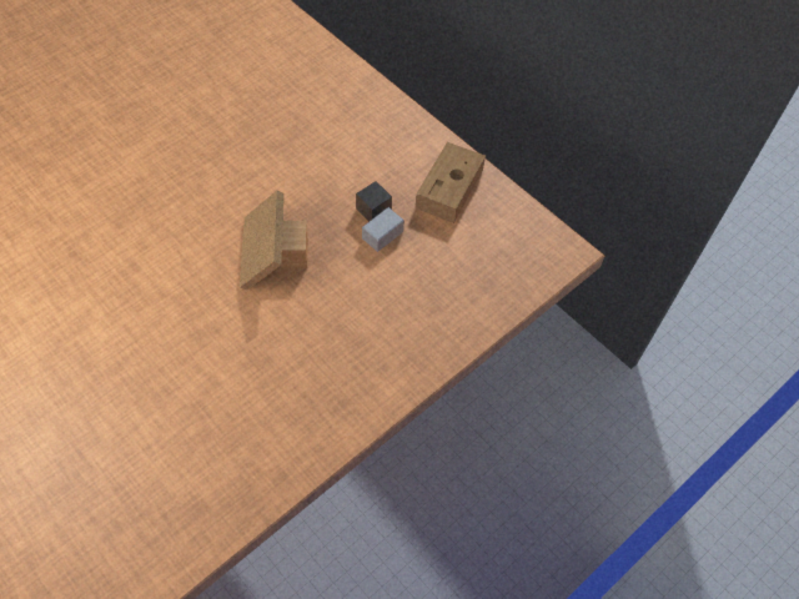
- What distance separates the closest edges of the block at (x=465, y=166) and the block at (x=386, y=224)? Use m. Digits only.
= 0.04
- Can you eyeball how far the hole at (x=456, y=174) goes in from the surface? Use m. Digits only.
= 0.01
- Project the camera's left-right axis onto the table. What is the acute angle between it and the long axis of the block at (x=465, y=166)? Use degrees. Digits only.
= 65
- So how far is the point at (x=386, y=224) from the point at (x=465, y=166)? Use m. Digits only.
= 0.14
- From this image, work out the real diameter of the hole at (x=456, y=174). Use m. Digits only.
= 0.02
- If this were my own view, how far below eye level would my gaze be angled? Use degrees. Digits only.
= 58
